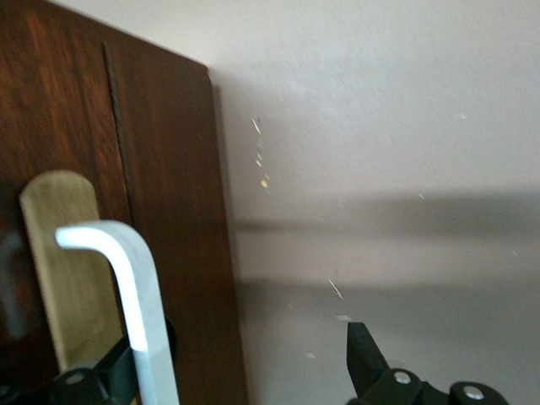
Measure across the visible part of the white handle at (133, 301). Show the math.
Actual size ≈ 7.2 cm
Opposite edges: (91, 222), (175, 381)
Size in the image = √((175 - 91)² + (381 - 222)²) = 180 px
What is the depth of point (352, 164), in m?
0.24
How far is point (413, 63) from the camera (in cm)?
21.1
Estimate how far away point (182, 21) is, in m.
0.26
